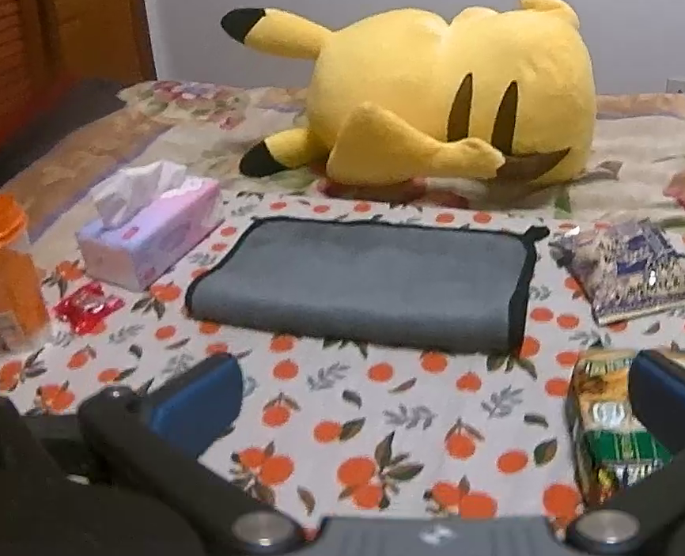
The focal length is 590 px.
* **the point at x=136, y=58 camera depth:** 199.8 centimeters
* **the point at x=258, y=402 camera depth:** 45.0 centimeters
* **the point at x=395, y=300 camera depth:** 51.4 centimeters
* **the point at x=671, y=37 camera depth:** 143.9 centimeters
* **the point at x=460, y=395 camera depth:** 43.4 centimeters
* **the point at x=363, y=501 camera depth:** 36.3 centimeters
